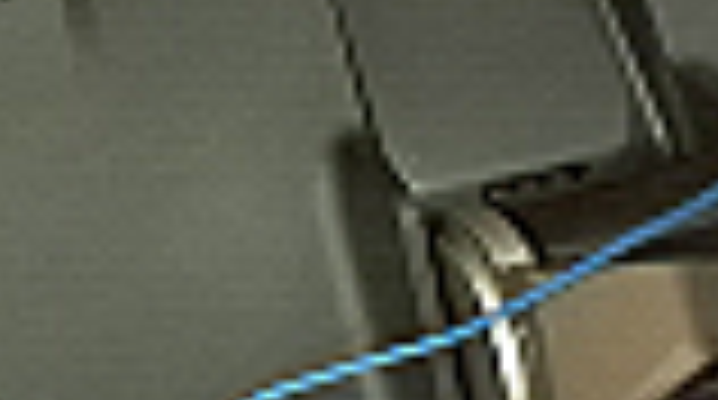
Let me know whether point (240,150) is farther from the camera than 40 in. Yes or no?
no
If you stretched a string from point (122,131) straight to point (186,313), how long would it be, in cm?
~9.6 cm
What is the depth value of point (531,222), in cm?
About 36.4 cm from the camera.
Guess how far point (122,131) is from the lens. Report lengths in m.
The camera is 0.413 m from point (122,131).
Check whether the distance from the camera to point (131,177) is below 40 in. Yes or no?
yes
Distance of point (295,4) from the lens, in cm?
About 44.0 cm from the camera.
